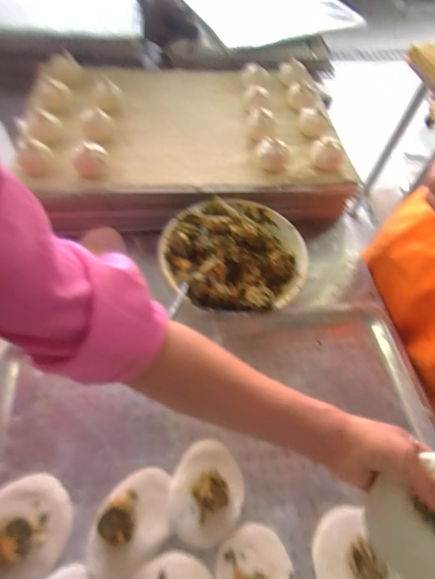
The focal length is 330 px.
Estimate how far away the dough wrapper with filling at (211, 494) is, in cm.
38.1
